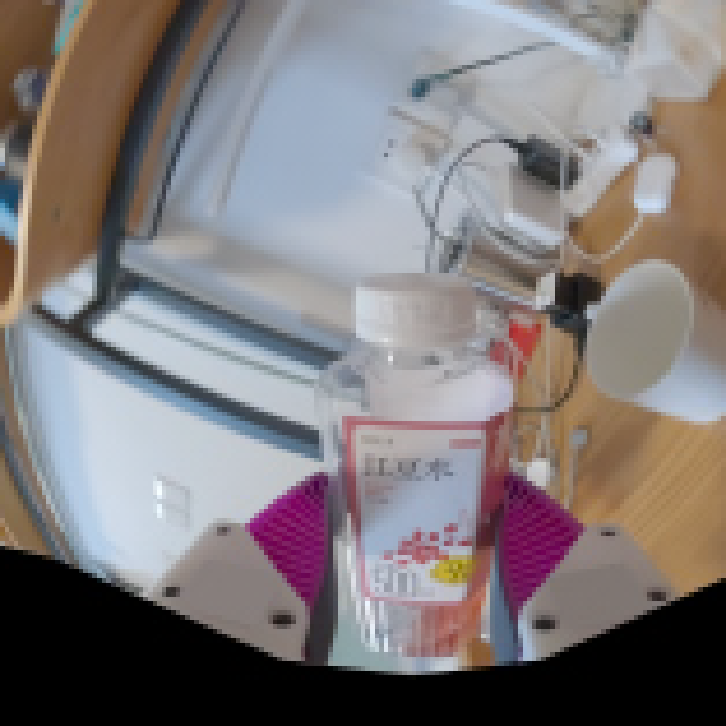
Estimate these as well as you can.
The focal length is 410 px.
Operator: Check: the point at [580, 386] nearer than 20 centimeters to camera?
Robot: no
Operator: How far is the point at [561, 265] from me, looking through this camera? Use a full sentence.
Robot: The z-distance from the camera to the point at [561, 265] is 37.3 centimeters.
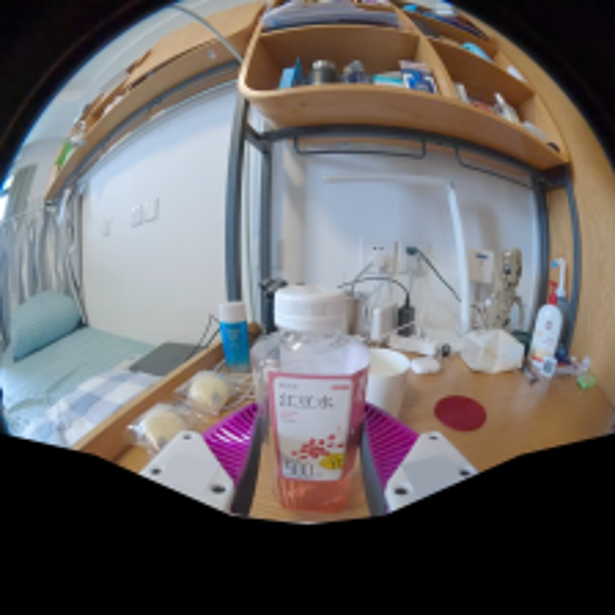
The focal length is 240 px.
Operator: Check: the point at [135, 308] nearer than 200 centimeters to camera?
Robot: yes
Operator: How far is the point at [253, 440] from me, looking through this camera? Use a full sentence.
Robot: The z-distance from the camera to the point at [253, 440] is 10.2 centimeters.
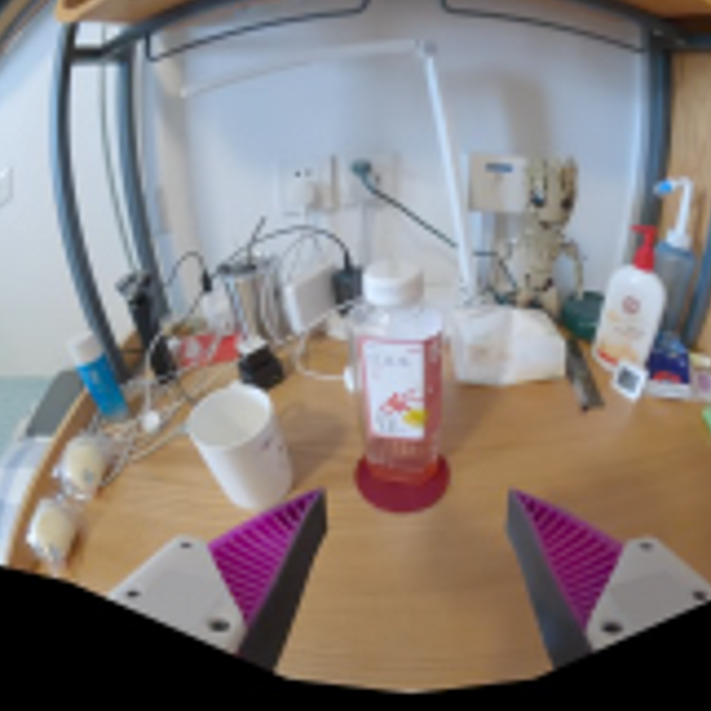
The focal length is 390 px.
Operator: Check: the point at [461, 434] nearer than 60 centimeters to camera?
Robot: yes
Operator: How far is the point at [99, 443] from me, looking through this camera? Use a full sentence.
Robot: The z-distance from the camera to the point at [99, 443] is 37.1 centimeters.
